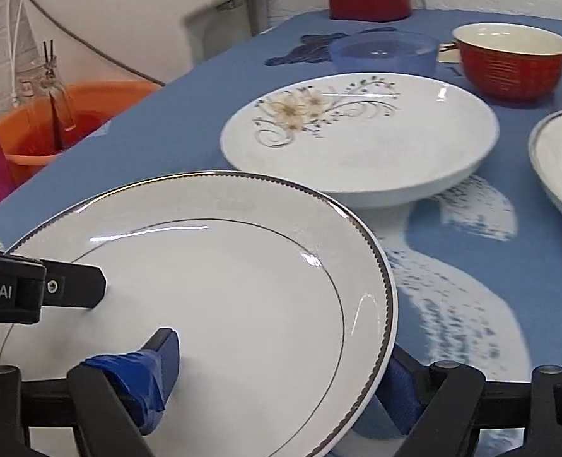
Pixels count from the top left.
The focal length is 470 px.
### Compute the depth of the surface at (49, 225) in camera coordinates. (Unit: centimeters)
19.2 centimeters

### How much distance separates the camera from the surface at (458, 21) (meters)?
0.646 meters

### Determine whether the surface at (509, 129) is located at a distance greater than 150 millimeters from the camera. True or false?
True

